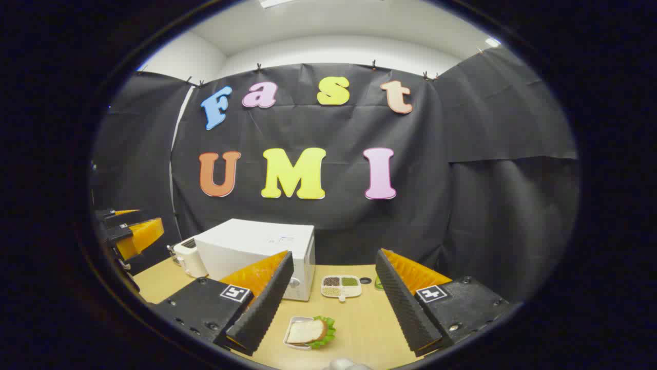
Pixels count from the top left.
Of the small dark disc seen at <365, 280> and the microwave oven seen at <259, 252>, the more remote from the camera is the small dark disc.
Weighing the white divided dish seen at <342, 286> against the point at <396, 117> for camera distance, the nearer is the white divided dish seen at <342, 286>.
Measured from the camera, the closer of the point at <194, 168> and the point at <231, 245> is the point at <231, 245>.
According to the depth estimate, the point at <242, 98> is 815mm from the camera.
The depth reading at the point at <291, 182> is 866mm.
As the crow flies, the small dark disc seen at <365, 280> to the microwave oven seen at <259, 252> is 441mm.
